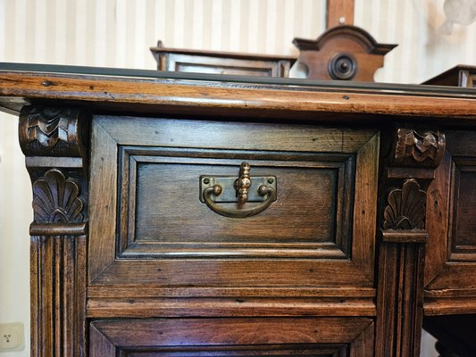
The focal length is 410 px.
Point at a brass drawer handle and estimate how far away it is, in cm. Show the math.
Location: (239, 193)
Endpoints: (202, 193), (275, 193)
Span in pixels = 275 - 202 = 73 px
Real span: about 9.3 cm
Depth = focal length * real span / span in pixels = 410 * 9.3 / 73 = 52.2 cm
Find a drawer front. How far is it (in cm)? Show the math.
Location: (217, 243)
Endpoints: (91, 200), (372, 208)
Span in pixels = sqrt((372 - 91)^2 + (208 - 200)^2) = 281 px
Real span: about 35.8 cm
Depth = focal length * real span / span in pixels = 410 * 35.8 / 281 = 52.2 cm
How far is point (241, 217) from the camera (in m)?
0.525
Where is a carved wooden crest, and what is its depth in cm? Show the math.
Location: (52, 131)
Endpoints: (19, 127), (82, 136)
Span in pixels = sqrt((82 - 19)^2 + (136 - 127)^2) = 64 px
Real span: about 7.3 cm
Depth = focal length * real span / span in pixels = 410 * 7.3 / 64 = 46.8 cm
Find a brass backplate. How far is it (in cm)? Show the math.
Location: (231, 190)
Endpoints: (200, 187), (275, 186)
Span in pixels = sqrt((275 - 200)^2 + (187 - 186)^2) = 75 px
Real span: about 9.6 cm
Depth = focal length * real span / span in pixels = 410 * 9.6 / 75 = 52.5 cm
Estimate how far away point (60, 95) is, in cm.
44.4
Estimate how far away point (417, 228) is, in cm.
52.7
